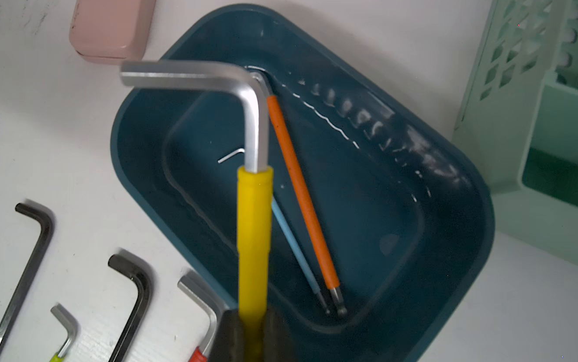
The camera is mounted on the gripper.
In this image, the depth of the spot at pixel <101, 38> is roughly 24.6cm.
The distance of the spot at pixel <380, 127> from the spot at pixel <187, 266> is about 19.1cm.
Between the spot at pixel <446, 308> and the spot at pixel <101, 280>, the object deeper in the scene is the spot at pixel <101, 280>.
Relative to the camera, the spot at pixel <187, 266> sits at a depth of 24.6cm.
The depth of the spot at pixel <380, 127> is 24.3cm.
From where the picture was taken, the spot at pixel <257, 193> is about 7.7cm away.
